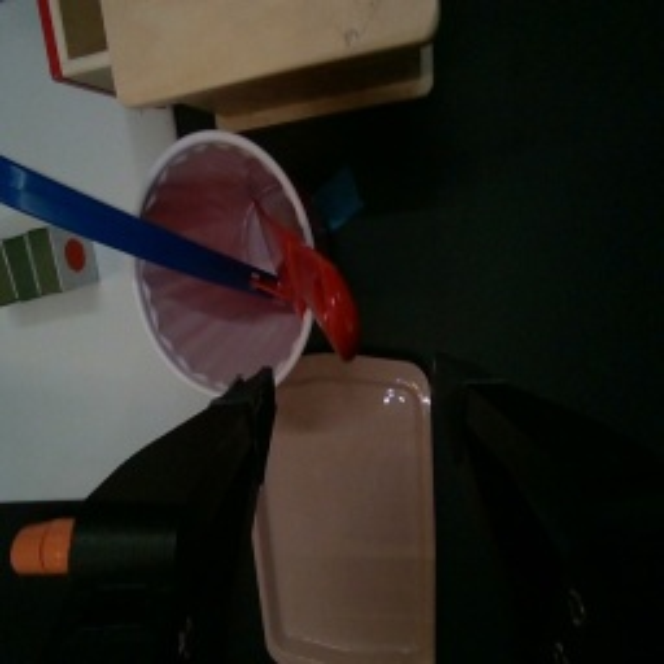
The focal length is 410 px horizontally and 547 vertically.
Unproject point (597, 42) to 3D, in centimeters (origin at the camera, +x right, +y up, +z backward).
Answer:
(15.6, 12.9, -23.8)

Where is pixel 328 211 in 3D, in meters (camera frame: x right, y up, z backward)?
(-0.005, 0.065, -0.289)

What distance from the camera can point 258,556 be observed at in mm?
349

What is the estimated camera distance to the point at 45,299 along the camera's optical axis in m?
0.359

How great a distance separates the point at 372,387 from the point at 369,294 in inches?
2.08

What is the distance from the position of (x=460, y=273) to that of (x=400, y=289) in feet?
0.137

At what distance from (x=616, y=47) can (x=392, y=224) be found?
0.493 ft

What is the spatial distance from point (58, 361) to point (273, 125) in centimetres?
26.0

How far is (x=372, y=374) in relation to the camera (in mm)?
302

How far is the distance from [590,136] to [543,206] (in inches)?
1.55

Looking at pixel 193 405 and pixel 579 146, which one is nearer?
pixel 579 146

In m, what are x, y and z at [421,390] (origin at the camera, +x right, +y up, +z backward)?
(0.063, -0.031, -0.295)

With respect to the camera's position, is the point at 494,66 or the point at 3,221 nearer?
the point at 494,66

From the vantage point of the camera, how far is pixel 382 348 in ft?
0.993

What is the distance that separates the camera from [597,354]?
27.2cm

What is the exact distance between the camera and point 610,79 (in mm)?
240

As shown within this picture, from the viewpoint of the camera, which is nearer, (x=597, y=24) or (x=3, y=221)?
(x=597, y=24)

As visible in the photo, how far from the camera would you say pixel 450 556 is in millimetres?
323

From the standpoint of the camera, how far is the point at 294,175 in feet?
0.956

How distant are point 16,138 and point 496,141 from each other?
1.235ft

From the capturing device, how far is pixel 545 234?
0.264 metres
